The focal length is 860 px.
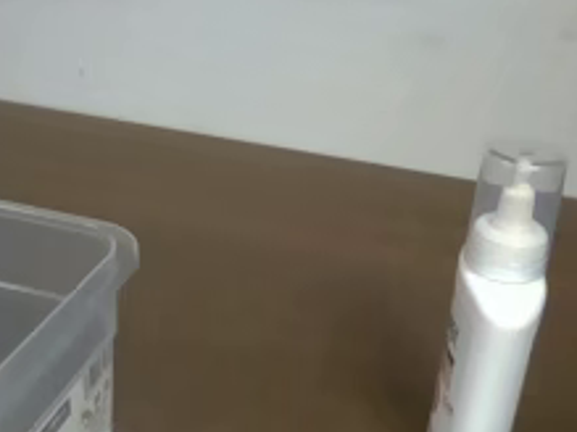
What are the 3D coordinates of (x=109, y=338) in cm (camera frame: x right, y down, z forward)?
(-6.3, 4.4, 31.0)

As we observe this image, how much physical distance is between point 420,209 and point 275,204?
98mm

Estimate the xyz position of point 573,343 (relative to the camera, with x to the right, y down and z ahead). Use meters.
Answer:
(0.151, 0.068, 0.438)

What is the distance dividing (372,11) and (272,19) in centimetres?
7.4

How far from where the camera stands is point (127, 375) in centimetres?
39.9

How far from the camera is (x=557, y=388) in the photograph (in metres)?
0.404

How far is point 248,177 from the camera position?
609 millimetres

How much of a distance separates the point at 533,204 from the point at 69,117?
480 mm

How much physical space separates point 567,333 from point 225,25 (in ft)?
1.118

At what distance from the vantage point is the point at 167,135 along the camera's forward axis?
0.665 m

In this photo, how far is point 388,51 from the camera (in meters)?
0.614

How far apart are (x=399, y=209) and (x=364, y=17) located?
0.466ft

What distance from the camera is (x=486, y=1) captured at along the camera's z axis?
0.581 metres

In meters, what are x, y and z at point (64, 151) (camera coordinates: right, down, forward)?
(-0.157, -0.045, 0.627)

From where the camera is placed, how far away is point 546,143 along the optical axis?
60.8 centimetres

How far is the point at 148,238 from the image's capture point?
519 millimetres

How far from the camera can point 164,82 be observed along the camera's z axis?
0.672 m

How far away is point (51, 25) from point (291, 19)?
0.624ft
